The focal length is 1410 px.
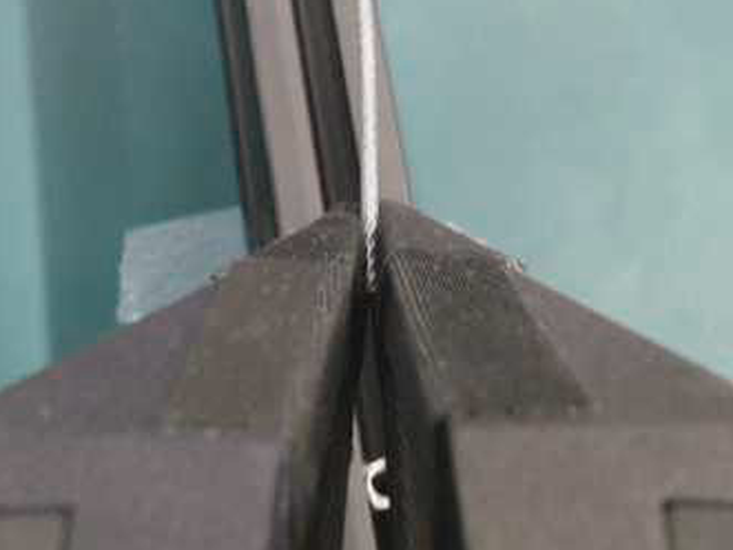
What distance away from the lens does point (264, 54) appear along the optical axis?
0.196 metres

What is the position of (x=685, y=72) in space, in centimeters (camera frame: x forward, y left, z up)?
(26.0, -5.9, 3.7)

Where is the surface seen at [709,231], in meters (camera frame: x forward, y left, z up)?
(0.248, -0.060, 0.008)

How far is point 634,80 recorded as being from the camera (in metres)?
0.256

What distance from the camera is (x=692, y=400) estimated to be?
7.6 centimetres

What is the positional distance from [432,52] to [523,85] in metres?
0.017

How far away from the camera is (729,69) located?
10.35 inches

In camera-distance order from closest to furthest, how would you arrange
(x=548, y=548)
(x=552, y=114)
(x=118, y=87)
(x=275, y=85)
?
(x=548, y=548) < (x=275, y=85) < (x=118, y=87) < (x=552, y=114)

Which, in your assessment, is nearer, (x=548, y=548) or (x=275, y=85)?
(x=548, y=548)

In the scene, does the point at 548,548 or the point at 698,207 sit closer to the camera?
the point at 548,548

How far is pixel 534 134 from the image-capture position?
246 mm

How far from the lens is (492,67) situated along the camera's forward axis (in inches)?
9.79

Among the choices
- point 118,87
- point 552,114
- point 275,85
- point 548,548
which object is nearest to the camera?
point 548,548

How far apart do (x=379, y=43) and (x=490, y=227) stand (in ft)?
0.119

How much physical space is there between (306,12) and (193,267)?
44 millimetres

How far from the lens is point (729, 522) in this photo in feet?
0.207

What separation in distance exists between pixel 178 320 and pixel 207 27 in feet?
0.496

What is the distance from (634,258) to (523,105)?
3.80 inches

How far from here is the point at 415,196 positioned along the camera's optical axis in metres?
0.234

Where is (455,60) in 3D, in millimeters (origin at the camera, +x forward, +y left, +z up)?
(247, -16, 38)

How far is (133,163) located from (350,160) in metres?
0.044

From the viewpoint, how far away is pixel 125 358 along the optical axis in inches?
3.30
